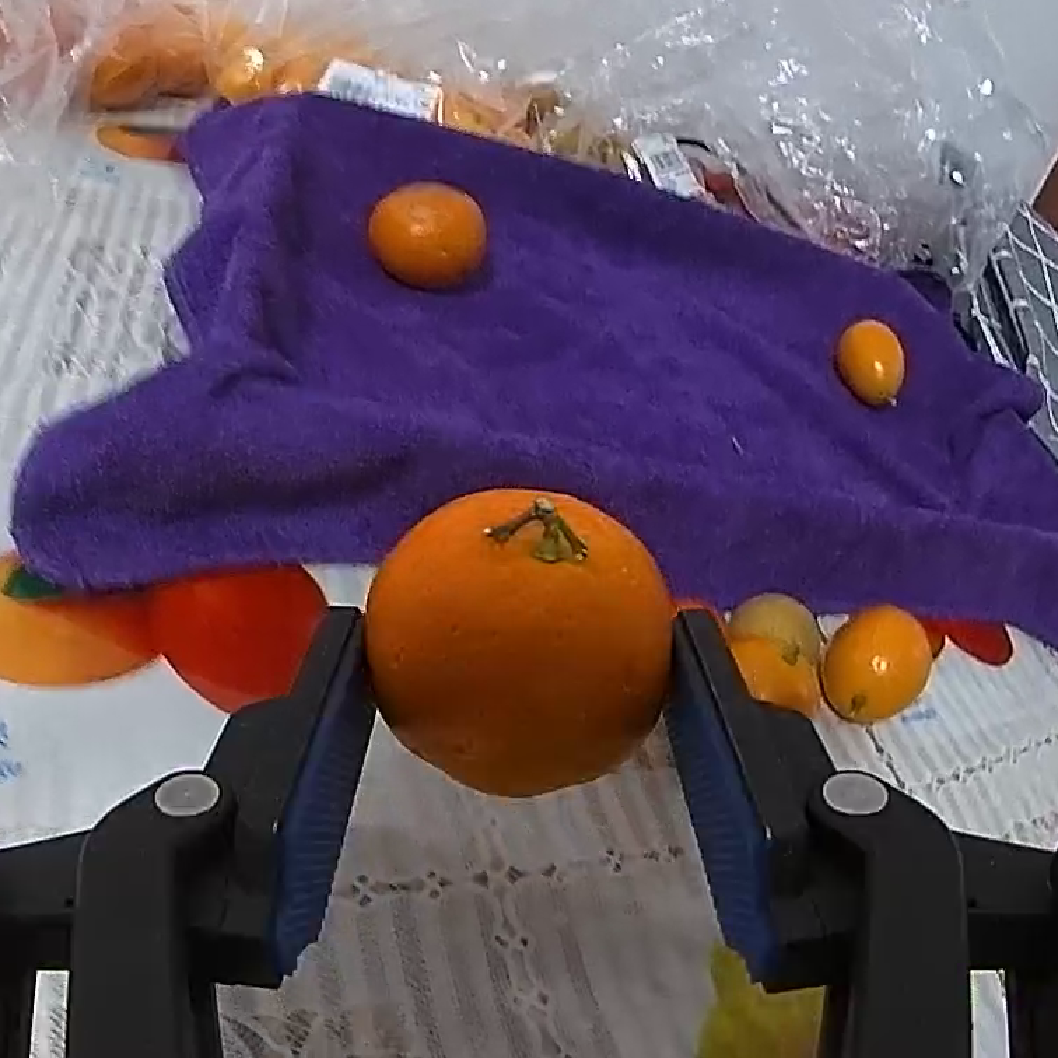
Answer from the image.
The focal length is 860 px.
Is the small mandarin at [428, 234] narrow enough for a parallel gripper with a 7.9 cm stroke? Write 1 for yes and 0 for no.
1
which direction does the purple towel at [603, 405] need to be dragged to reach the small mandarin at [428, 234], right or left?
left
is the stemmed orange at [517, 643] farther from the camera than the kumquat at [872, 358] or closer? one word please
closer
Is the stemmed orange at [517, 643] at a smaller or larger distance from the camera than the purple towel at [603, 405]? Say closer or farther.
closer
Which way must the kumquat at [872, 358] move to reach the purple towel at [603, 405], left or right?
left
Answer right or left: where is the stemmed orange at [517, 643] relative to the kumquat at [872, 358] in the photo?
left
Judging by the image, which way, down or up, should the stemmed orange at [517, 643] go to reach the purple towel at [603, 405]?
up
